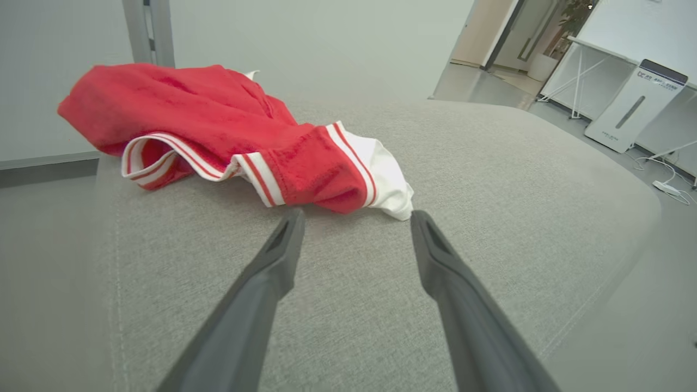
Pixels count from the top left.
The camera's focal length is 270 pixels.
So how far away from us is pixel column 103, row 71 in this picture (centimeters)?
24 centimeters.
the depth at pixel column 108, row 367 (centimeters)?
Approximately 16 centimeters.
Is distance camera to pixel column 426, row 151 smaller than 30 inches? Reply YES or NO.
YES
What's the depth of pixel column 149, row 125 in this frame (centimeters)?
23 centimeters.
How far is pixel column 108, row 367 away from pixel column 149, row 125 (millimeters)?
It's about 181 millimeters.
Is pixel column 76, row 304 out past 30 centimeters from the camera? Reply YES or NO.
YES
